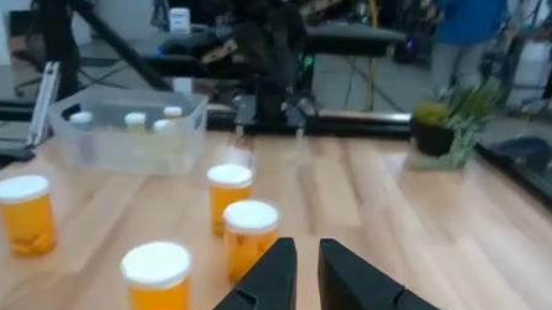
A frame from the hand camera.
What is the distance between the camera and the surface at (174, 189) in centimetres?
51.8 cm.
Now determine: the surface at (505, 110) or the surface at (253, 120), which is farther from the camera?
The surface at (505, 110).
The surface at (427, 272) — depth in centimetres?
38.6 cm.
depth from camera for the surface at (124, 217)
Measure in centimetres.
44.6 cm.
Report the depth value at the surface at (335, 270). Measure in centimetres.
8.5 cm.
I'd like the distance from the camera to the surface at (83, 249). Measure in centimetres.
38.7 cm.
